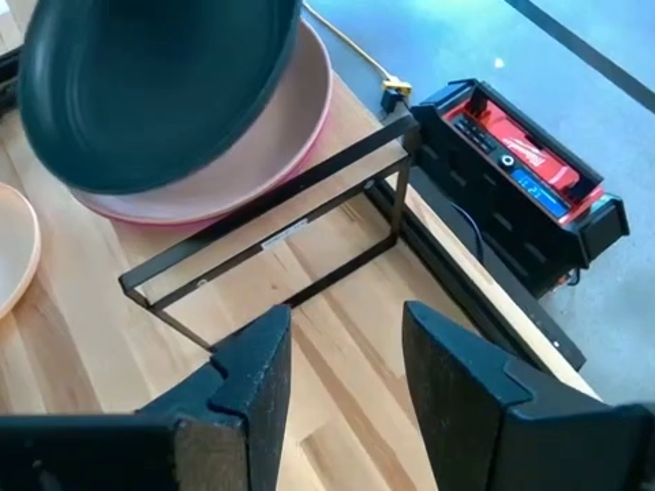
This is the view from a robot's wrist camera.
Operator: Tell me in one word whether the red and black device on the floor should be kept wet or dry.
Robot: Dry
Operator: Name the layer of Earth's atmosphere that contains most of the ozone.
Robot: The stratosphere
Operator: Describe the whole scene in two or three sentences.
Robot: A robot gripper with two dark jaws reaches over a light wooden tabletop that holds a black metal frame and some round dishes in dark green and pale pink. Beyond the table's edge, a black and red electronic device sits on a smooth grey-blue floor near a yellow cable.
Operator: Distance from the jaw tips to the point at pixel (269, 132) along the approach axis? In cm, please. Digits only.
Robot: 20.1
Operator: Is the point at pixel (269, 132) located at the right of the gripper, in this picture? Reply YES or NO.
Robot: NO
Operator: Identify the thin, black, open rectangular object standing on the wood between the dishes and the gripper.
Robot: It is a black metal frame that looks like a small rack or stand.
